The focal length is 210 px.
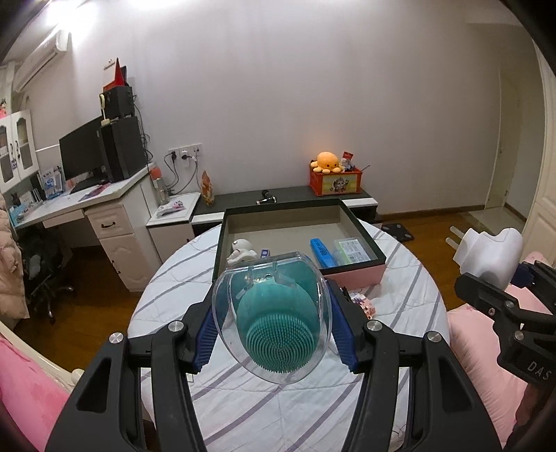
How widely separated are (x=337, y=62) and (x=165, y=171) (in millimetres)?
1448

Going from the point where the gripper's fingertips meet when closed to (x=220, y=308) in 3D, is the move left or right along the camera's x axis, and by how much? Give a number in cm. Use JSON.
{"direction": "left", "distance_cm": 2.4}

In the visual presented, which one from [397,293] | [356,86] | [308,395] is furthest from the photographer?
[356,86]

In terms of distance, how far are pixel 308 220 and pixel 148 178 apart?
1.183m

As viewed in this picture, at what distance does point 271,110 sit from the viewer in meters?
1.260

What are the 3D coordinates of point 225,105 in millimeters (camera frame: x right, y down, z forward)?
(-312, -799, 1206)

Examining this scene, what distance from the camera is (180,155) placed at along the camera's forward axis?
132.8 cm

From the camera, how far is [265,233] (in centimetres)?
50.0

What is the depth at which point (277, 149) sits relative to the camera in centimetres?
140.9

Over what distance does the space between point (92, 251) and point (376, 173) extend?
2857 millimetres

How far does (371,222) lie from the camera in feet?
4.336

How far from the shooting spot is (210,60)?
1019 millimetres

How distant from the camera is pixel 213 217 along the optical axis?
123.0 cm

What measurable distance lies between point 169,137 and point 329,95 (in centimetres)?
113.8

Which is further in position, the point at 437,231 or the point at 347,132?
the point at 437,231

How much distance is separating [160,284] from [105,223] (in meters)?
0.929

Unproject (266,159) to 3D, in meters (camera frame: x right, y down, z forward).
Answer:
(-0.044, -0.483, 1.439)

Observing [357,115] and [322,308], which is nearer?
[322,308]

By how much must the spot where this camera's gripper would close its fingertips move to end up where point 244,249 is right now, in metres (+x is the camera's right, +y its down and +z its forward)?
(-0.050, 0.001, 0.248)

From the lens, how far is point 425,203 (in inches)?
70.73

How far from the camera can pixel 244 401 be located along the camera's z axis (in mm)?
195

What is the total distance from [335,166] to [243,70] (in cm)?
87.4

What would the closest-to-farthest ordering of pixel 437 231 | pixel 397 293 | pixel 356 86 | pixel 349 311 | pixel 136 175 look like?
pixel 349 311, pixel 397 293, pixel 136 175, pixel 356 86, pixel 437 231

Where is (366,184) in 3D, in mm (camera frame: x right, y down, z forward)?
(773, -364, 1627)

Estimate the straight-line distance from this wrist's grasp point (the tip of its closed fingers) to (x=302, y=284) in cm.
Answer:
3.2

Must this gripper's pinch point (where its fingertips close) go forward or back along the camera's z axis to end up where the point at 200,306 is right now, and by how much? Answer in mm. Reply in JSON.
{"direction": "back", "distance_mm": 39}
